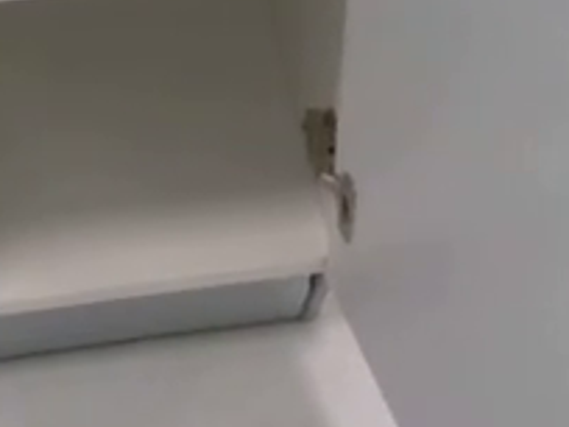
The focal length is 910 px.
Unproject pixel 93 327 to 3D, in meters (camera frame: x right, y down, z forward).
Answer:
(-0.159, 0.096, 0.753)

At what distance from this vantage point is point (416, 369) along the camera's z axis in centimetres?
60.0

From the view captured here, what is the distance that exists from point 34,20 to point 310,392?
0.423 metres

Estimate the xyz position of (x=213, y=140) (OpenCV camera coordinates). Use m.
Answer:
(-0.060, -0.059, 0.777)

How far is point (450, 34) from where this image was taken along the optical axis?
0.466 m

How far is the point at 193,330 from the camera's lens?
2.548ft

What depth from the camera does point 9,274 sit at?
2.318ft

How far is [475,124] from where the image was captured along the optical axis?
1.507ft

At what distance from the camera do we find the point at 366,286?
664 millimetres

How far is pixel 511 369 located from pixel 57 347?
422 mm

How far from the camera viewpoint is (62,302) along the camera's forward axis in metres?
0.705

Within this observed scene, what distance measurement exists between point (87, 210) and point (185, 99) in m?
0.140

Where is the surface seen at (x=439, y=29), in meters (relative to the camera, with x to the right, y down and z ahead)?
(0.078, -0.092, 0.475)

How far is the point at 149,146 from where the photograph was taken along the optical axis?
2.539ft

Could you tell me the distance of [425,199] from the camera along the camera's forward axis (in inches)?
21.23

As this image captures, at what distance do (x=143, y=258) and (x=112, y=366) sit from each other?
104mm
